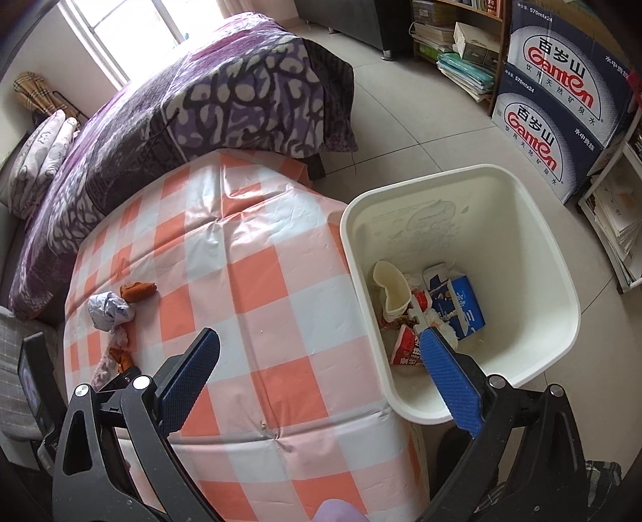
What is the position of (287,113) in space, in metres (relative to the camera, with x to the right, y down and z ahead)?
(-0.053, -0.237, 0.343)

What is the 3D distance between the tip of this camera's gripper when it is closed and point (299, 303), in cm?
8.9

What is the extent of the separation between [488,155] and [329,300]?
64.6cm

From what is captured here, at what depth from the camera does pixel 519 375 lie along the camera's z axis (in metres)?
0.15

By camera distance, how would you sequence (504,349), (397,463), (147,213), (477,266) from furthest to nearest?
(477,266)
(147,213)
(504,349)
(397,463)

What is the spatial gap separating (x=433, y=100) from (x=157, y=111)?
2.649 ft

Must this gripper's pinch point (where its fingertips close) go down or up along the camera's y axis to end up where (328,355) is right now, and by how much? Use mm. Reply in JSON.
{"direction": "down", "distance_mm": 40}

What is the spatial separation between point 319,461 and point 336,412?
50mm

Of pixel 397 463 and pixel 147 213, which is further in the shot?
pixel 147 213

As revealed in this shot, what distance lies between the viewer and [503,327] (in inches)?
11.73

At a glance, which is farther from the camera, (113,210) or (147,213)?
(113,210)

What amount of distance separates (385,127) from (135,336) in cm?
76.3

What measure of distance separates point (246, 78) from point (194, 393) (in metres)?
0.43

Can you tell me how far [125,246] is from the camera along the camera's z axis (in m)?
0.30

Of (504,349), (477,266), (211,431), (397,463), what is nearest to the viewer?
(397,463)

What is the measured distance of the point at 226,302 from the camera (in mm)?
231

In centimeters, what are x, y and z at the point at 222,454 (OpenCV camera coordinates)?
(-9.6, 18.8, 17.3)

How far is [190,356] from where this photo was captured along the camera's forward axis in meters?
0.08

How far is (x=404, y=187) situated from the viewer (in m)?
0.24

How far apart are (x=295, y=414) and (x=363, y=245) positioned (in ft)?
0.65

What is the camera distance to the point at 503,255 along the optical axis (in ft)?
0.90

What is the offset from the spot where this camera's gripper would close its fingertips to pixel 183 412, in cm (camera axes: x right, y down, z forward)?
(-5.2, 1.8, -6.1)

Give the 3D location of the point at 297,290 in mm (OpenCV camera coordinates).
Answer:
(-21, 25, 220)

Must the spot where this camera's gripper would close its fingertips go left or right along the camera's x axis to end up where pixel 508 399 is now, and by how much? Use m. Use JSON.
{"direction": "right", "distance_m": 0.059}

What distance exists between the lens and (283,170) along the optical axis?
1.418 ft

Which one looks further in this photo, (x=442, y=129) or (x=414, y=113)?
(x=414, y=113)

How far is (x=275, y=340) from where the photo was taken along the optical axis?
0.681ft
